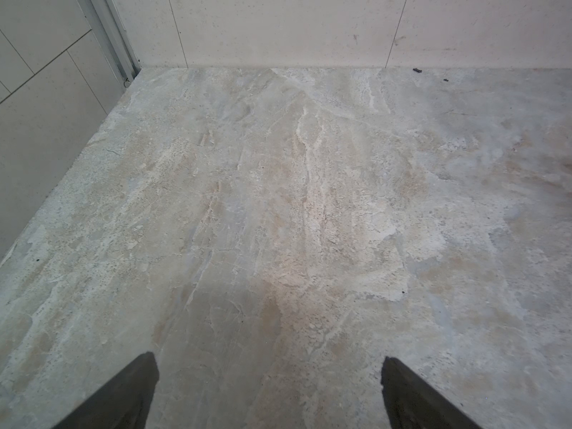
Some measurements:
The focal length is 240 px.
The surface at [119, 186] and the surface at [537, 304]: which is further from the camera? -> The surface at [119, 186].
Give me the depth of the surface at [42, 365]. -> Roughly 5.3 in.
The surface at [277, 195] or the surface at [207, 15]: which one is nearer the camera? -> The surface at [277, 195].
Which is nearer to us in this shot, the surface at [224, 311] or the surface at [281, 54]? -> The surface at [224, 311].
